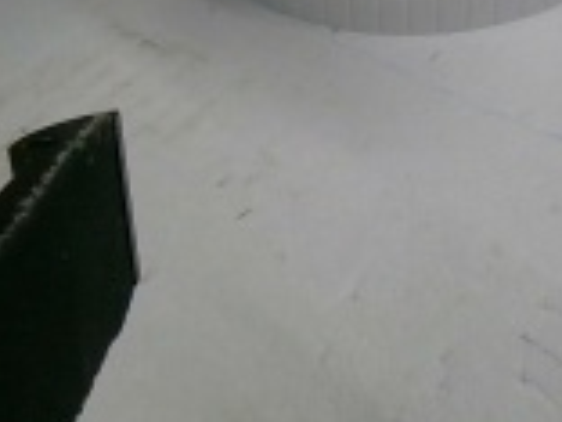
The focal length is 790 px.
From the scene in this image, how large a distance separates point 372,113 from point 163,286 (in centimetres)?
8.4

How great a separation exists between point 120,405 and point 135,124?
10.0 cm

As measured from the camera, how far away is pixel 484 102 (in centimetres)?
23.8

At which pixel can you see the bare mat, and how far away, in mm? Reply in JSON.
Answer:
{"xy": [401, 366], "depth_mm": 180}

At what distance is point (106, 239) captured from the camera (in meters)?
0.105

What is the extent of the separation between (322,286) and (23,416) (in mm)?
123

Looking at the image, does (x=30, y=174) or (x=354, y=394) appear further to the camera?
(x=354, y=394)

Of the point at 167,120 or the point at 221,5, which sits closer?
the point at 167,120

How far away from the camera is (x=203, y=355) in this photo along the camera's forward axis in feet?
0.623

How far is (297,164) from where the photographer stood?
0.756 ft

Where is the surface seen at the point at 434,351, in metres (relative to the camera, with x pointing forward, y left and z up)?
(0.181, -0.036, -0.033)

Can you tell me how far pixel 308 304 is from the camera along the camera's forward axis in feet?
0.642

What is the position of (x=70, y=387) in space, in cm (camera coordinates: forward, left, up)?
(9.2, 2.4, -2.0)

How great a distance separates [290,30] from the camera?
0.277 m

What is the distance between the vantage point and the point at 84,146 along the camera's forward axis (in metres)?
0.100

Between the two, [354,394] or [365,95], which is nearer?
[354,394]

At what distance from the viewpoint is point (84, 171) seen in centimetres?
9.9

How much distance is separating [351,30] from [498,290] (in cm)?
12.0
